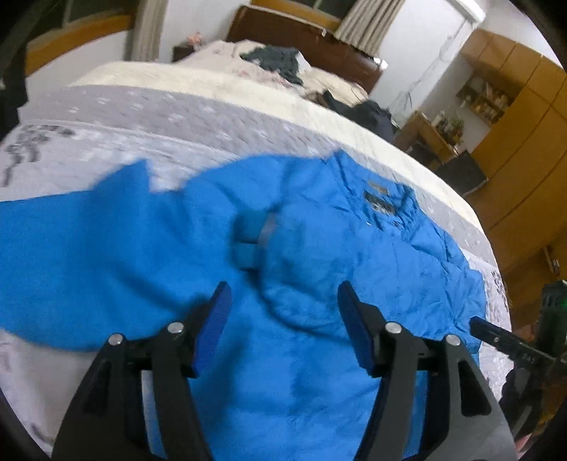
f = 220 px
Query: is the camera less than 7 in away from the point at <271, 109>
Yes or no?
Result: no
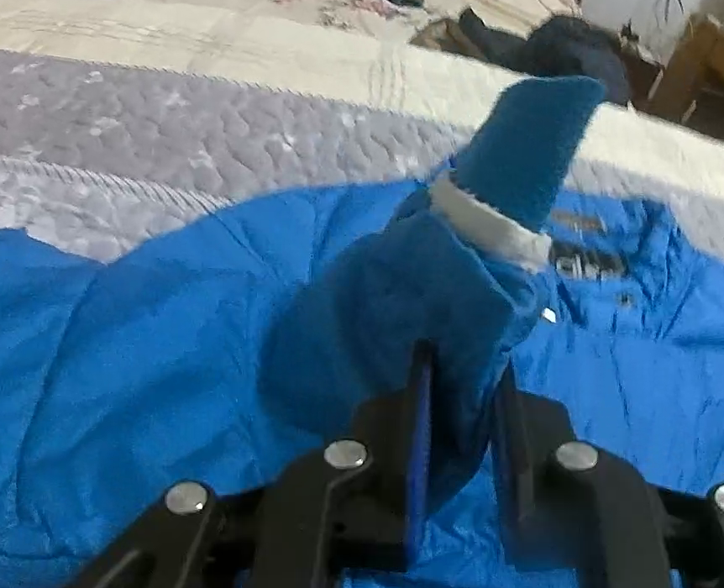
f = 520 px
Query: is the camera less than 7 in away from the point at <498, 158>
Yes or no?
Result: yes
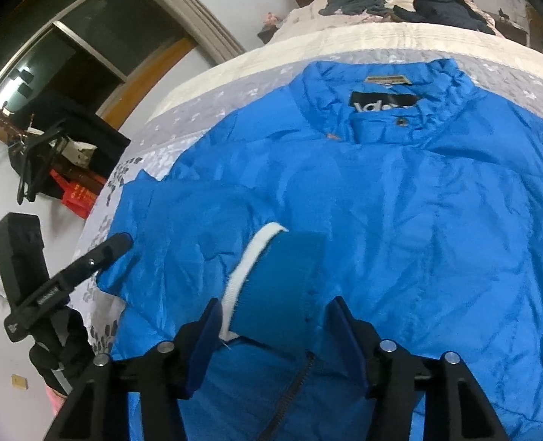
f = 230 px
Query: is the camera less than 8.6 in away from the point at <304, 274>
Yes or no?
Result: yes
